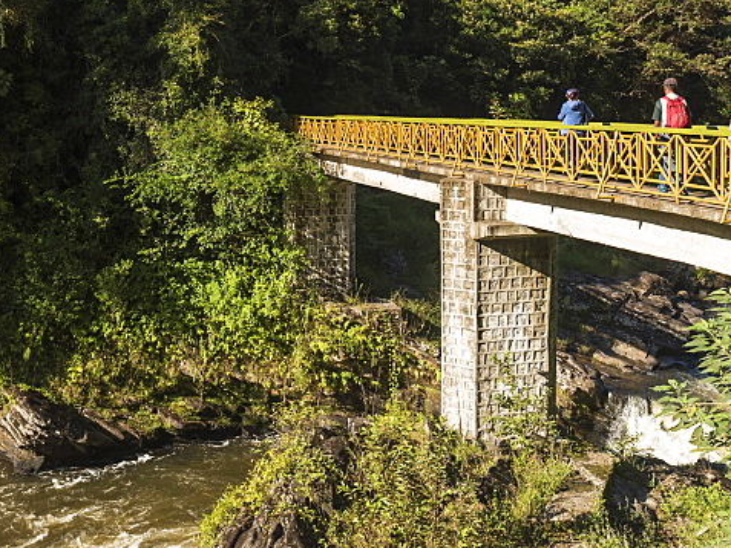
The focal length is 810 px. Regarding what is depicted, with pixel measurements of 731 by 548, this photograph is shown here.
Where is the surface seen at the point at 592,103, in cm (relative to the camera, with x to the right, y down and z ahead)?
(1025, -777, 3650)

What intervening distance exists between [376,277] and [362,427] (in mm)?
10774

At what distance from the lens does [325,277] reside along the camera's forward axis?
2003 centimetres

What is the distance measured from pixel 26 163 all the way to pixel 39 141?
579mm

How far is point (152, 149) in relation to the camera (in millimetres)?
18607

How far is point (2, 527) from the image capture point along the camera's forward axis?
13.0m

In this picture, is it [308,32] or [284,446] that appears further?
[308,32]

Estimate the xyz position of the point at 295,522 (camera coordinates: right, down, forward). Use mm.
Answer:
(-866, 2994, 10275)

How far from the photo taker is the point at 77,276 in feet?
58.6

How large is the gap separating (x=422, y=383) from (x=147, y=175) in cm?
773

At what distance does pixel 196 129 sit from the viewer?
18.4 meters

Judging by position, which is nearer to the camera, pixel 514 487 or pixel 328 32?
pixel 514 487

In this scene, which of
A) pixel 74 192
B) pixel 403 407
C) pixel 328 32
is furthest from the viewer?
pixel 328 32

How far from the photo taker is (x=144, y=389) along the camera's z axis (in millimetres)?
16840

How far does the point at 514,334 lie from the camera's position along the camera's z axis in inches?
578

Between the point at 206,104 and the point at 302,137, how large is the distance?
2769 mm

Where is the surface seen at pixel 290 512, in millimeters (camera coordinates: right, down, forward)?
(-941, 2923, 10470)

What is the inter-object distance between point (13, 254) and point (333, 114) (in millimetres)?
12669

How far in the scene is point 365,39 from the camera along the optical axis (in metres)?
26.9

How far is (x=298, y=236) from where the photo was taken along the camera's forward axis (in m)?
19.6

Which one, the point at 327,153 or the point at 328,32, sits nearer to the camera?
the point at 327,153

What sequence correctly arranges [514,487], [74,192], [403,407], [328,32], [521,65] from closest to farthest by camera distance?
[514,487] < [403,407] < [74,192] < [328,32] < [521,65]

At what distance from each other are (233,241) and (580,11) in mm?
24711
